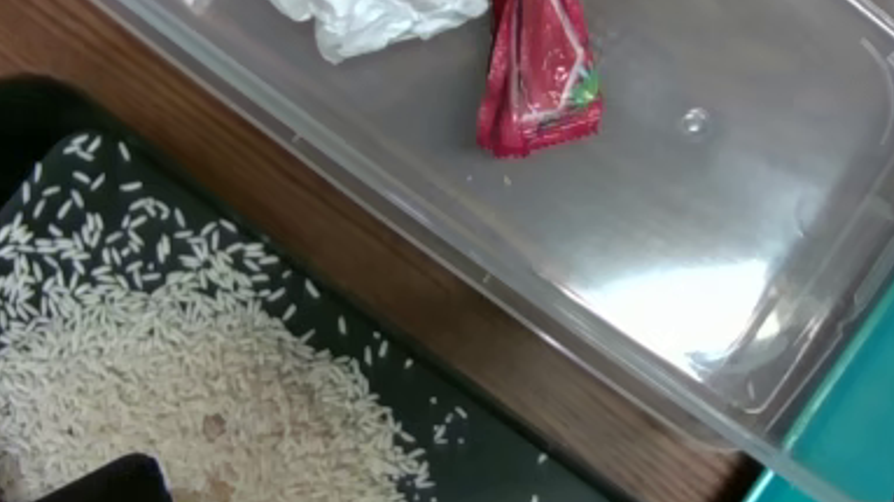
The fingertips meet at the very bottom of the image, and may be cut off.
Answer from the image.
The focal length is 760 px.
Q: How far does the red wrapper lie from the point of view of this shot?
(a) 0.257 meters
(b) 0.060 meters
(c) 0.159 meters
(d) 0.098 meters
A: a
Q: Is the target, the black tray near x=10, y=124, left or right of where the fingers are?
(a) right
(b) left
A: b
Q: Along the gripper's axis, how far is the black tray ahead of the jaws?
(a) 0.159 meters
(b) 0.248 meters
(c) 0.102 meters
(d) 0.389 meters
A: a
